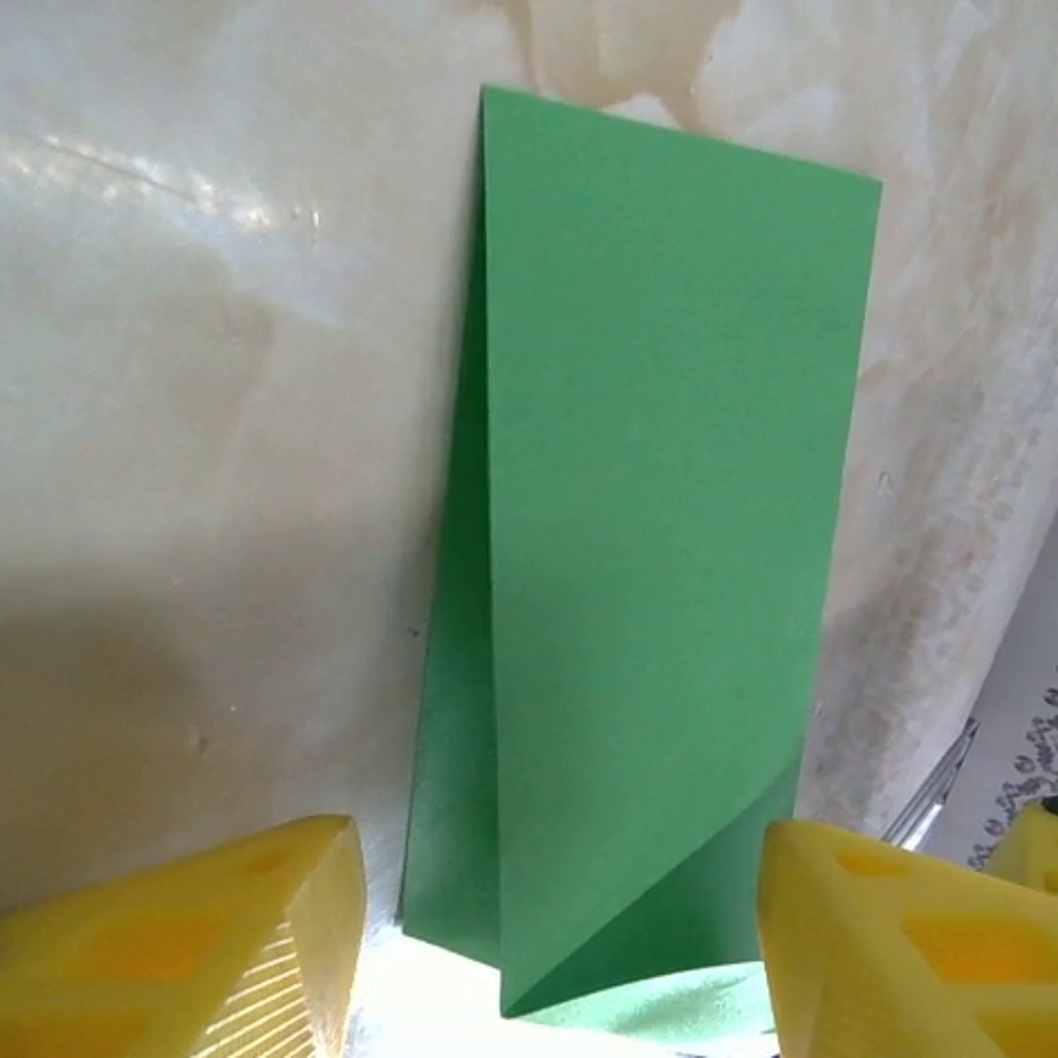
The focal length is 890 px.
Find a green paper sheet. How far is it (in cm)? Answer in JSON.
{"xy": [671, 283], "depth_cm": 10.5}
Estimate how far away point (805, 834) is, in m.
0.084
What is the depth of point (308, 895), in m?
0.076
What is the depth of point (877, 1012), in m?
0.062
